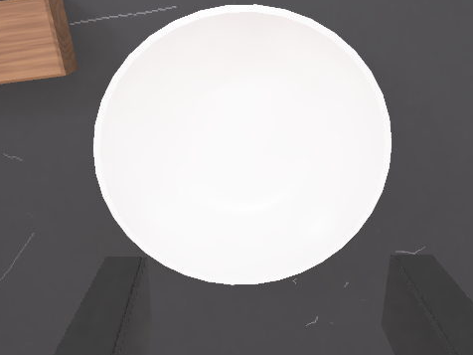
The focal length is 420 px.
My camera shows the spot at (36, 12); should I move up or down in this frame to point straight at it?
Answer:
up
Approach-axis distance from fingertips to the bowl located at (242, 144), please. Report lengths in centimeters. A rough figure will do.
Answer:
12 cm
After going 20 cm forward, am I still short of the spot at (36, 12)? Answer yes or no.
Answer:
no
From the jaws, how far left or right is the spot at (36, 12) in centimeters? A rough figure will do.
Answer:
left: 10 cm
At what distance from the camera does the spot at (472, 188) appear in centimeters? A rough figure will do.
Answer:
24 cm
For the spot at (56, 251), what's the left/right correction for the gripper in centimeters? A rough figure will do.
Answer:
left: 11 cm
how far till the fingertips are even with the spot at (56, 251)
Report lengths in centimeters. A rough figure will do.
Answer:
12 cm
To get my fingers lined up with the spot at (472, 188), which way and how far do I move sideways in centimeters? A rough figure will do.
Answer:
right: 13 cm
